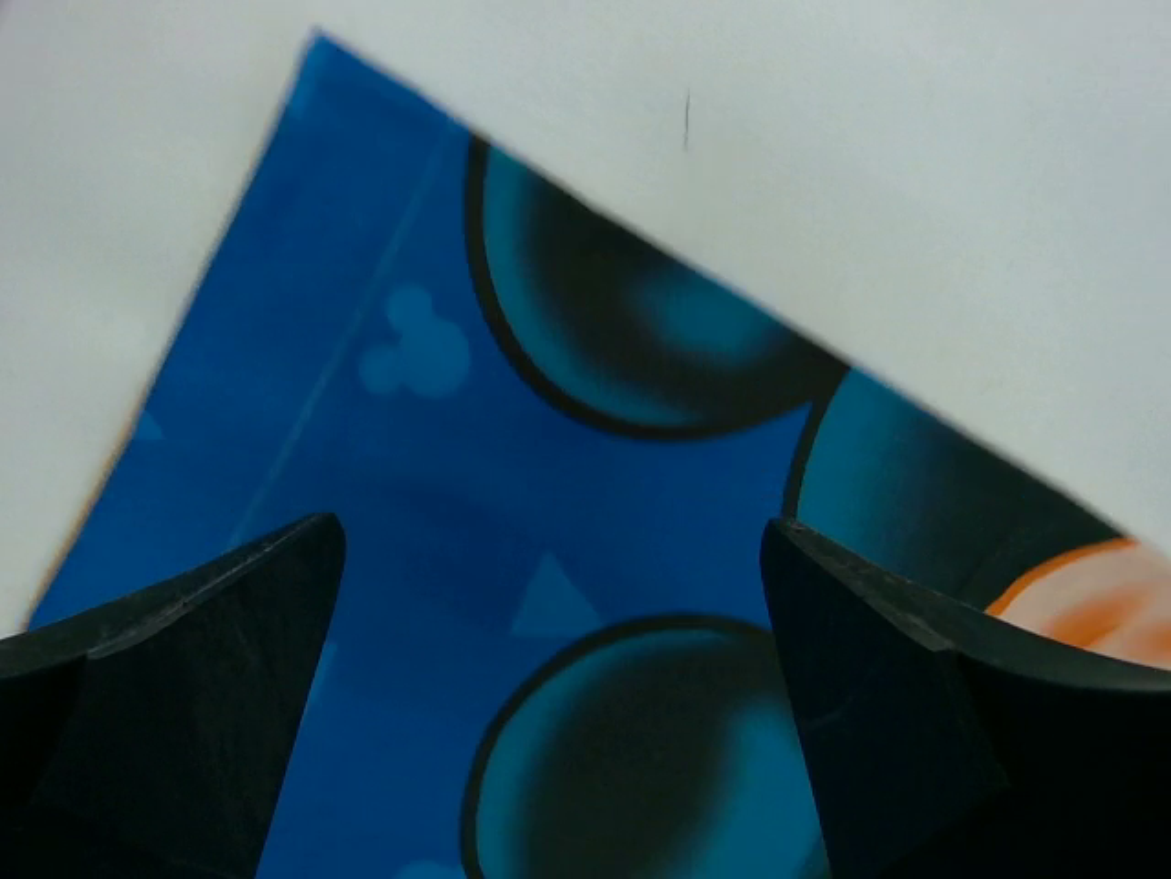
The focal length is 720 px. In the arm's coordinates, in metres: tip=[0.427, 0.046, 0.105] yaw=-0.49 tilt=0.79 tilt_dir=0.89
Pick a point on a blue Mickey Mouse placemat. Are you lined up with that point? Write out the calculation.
Blue Mickey Mouse placemat: at (555, 434)
Where the gripper would land, going straight down: (514, 476)
Error right in the picture ~ 0.013 m
Error up in the picture ~ 0.014 m
Picture right, in the arm's axes = (cos(yaw), sin(yaw)) = (cos(-0.49), sin(-0.49)) = (0.882, -0.471)
Picture up, in the arm's axes = (-sin(yaw), cos(yaw)) = (0.471, 0.882)
Move = error right * picture right + error up * picture up = 0.013 * (0.882, -0.471) + 0.014 * (0.471, 0.882) = (0.018, 0.006) m
Target = tip + move = (0.427, 0.046) + (0.018, 0.006) = (0.445, 0.052) m
Length of the move = sqrt(0.018**2 + 0.006**2) = 0.019 m
Lined up (within 0.02 m)? 0.019 < 0.02, so yes
